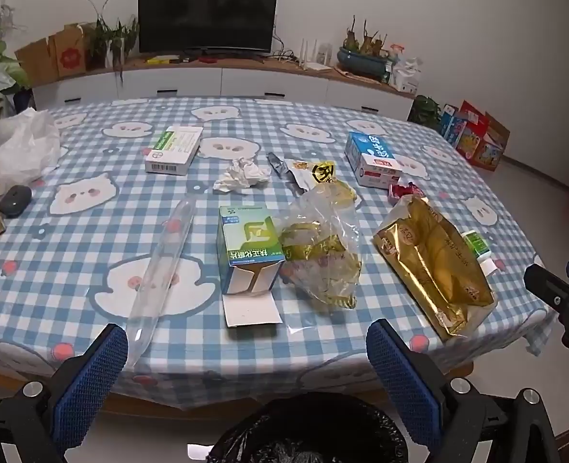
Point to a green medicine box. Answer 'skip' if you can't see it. (249, 252)
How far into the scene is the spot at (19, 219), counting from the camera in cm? 28.0 centimeters
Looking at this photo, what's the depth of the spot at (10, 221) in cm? 27.6 centimeters
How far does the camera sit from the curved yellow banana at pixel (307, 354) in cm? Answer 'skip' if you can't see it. skip
